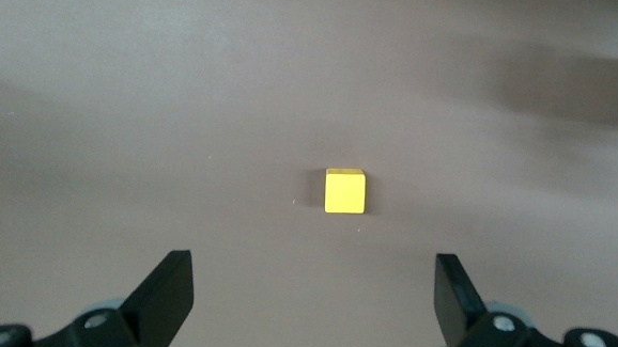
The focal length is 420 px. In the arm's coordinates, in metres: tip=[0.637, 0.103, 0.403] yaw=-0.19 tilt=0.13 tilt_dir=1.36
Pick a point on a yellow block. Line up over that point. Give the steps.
Yellow block: pixel (345, 184)
Going straight down, the gripper lands at: (333, 161)
Error right in the picture ≈ 0.016 m
Error up in the picture ≈ -0.024 m
Picture right, in the arm's axes = (cos(yaw), sin(yaw)) = (cos(-0.19), sin(-0.19)) = (0.982, -0.189)
Picture up, in the arm's axes = (-sin(yaw), cos(yaw)) = (0.189, 0.982)
Move = error right × picture right + error up × picture up = 0.016 × (0.982, -0.189) + (-0.024) × (0.189, 0.982) = (0.011, -0.027) m
New position = tip + move = (0.637, 0.103) + (0.011, -0.027) = (0.648, 0.076) m
Distance to move = √(0.011² + (-0.027)²) = 0.029 m
Lined up before moving (within 0.02 m)? 0.029 ≥ 0.02, so no
